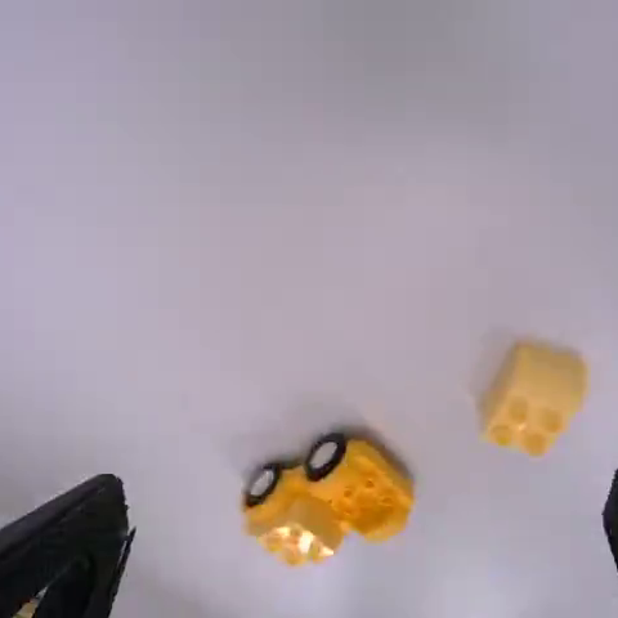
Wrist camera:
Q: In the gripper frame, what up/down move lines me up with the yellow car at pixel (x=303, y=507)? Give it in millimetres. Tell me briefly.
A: Move 141 mm down.
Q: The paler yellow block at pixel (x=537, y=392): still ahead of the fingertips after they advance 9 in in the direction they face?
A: No.
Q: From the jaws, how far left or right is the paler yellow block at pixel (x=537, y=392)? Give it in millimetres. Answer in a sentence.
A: Centering the tool tip on the paler yellow block at pixel (x=537, y=392) calls for a sideways translation of 74 mm to the right.
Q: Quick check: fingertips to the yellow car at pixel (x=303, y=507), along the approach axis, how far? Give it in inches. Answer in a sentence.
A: The axial distance from the jaws to the yellow car at pixel (x=303, y=507) is 5.1 in.
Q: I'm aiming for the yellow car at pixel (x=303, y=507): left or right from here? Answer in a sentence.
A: Relative to my fingers, the yellow car at pixel (x=303, y=507) is on my left.
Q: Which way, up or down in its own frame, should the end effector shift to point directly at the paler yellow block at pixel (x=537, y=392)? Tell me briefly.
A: Go down.
